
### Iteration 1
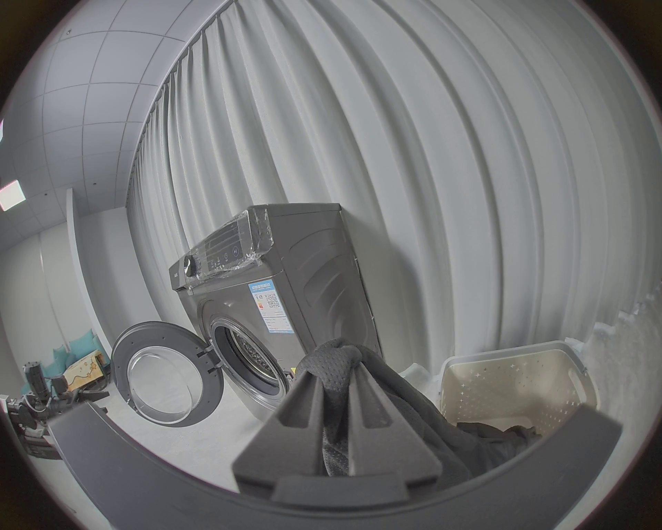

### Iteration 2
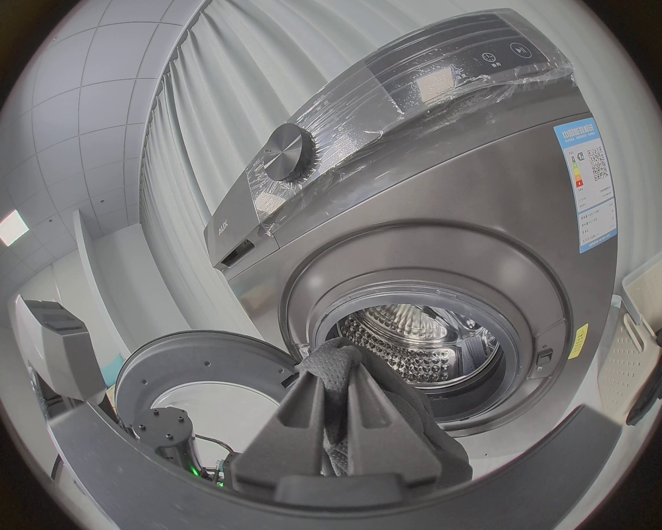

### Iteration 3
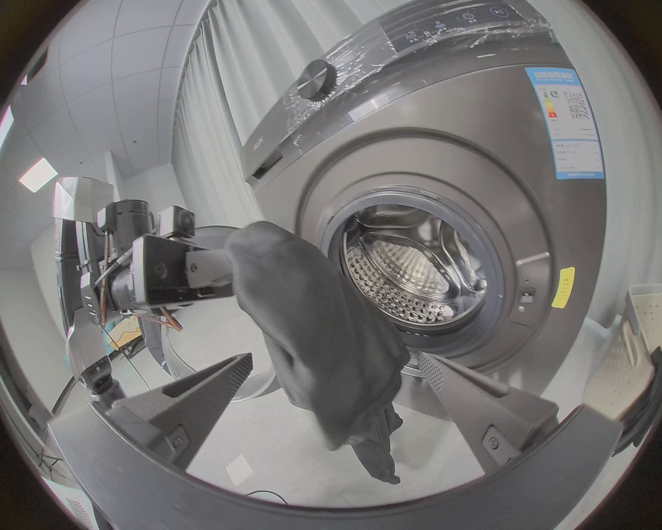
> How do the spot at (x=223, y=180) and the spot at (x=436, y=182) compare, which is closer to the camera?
The spot at (x=436, y=182).
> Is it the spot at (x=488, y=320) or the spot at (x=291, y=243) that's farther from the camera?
The spot at (x=488, y=320).
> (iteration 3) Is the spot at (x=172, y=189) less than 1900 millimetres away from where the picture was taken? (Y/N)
N.
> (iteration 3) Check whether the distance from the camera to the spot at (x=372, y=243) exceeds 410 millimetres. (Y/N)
Y.
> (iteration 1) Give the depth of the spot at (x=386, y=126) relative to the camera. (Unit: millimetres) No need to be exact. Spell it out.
Four hundred seventy-three millimetres.
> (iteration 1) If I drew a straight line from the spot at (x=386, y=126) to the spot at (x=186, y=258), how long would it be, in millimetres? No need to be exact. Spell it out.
Seven hundred seventeen millimetres.
